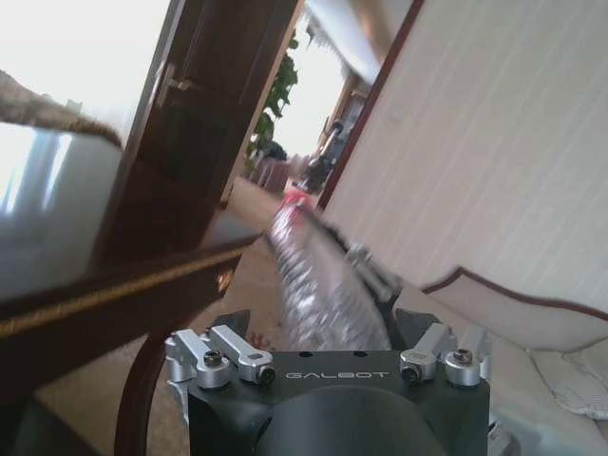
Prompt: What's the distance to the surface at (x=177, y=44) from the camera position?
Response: 2.0 meters

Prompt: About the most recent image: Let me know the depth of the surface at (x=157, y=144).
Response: 2.2 meters

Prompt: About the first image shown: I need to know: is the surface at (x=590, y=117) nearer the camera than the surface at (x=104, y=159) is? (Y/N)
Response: N

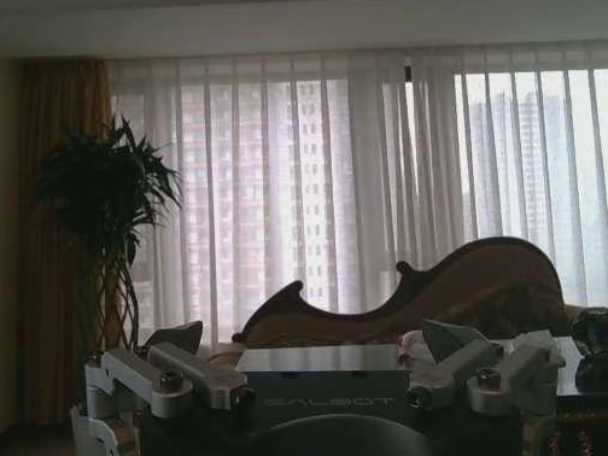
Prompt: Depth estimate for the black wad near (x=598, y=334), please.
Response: 1.0 meters

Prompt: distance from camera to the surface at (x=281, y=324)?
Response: 2.4 meters

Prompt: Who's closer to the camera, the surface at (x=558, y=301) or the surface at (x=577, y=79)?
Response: the surface at (x=558, y=301)

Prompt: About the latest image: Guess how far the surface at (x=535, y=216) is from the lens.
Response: 3.1 meters

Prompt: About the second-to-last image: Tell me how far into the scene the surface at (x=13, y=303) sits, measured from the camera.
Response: 0.3 meters

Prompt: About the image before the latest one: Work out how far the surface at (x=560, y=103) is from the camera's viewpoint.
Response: 2.0 meters

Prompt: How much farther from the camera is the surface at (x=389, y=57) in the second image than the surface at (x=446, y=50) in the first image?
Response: 0.9 meters

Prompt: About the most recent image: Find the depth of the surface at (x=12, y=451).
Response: 2.6 meters

